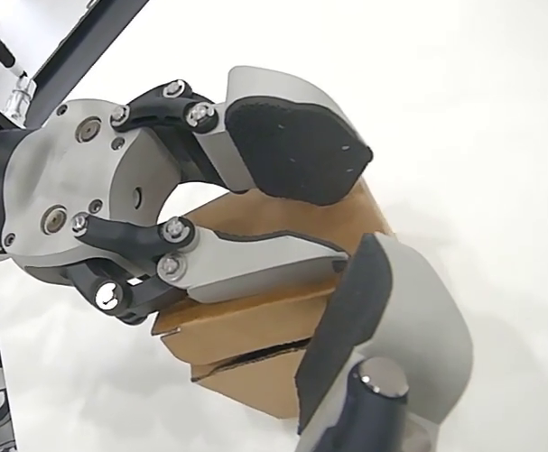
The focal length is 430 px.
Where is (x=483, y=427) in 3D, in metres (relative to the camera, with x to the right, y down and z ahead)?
(0.082, 0.082, 0.204)

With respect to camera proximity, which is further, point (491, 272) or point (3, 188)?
point (491, 272)

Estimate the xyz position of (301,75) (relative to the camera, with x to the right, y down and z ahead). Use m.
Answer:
(0.018, -0.106, 0.331)

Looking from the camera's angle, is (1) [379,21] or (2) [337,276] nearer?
(2) [337,276]

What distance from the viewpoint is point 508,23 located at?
0.280 meters

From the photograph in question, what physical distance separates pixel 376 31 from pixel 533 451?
0.250 metres

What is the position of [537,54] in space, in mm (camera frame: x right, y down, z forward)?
(135, -89, 265)

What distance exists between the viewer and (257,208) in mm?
180

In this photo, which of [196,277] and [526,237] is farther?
[526,237]

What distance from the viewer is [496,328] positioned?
0.219m

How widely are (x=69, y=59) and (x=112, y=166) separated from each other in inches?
36.81

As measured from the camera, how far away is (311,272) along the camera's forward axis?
0.481 ft

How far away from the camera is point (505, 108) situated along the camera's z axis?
26.0 centimetres

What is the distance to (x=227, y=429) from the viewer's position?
243mm

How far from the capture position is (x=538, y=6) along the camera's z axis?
0.909 ft

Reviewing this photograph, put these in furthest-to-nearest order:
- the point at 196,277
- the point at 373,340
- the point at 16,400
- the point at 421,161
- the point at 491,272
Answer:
the point at 16,400
the point at 421,161
the point at 491,272
the point at 196,277
the point at 373,340

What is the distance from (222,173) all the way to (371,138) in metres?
0.146

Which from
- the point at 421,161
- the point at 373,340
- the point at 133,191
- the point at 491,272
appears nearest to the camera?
the point at 373,340

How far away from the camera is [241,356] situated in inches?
6.90

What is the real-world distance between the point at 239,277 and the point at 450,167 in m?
0.162

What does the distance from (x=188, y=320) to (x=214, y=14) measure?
0.347 meters

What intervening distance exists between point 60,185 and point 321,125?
0.317ft

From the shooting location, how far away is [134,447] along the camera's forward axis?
258mm
